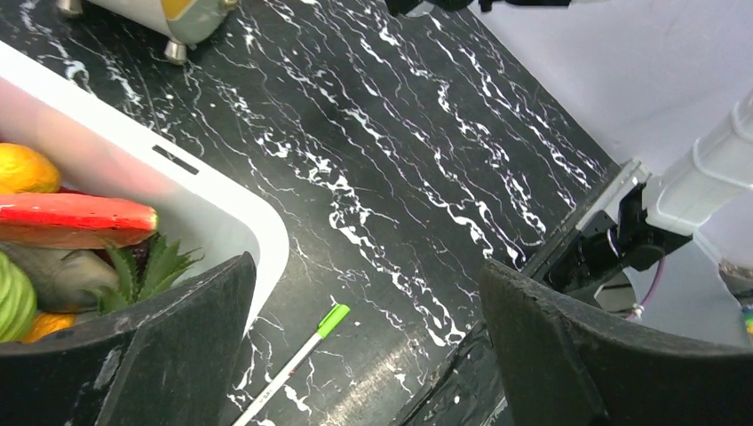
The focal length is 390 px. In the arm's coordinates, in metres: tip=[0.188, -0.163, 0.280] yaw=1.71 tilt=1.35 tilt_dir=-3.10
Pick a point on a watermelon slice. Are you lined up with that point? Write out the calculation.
Watermelon slice: pixel (53, 221)
Going straight down, the gripper lands at: (264, 349)
Gap right in the image ≈ -0.169 m
Gap up in the image ≈ 0.065 m
Image right, in the arm's axes = (cos(yaw), sin(yaw)) = (cos(1.71), sin(1.71)) = (-0.139, 0.990)
Image up, in the arm's axes = (-sin(yaw), cos(yaw)) = (-0.990, -0.139)
Move = gap right × image right + gap up × image up = -0.169 × (-0.139, 0.990) + 0.065 × (-0.990, -0.139) = (-0.041, -0.176) m
Target = tip + move = (0.188, -0.163) + (-0.041, -0.176) = (0.147, -0.339) m
Length of the move = √((-0.041)² + (-0.176)²) = 0.181 m
Lined up (within 0.02 m)? 0.181 ≥ 0.02, so no
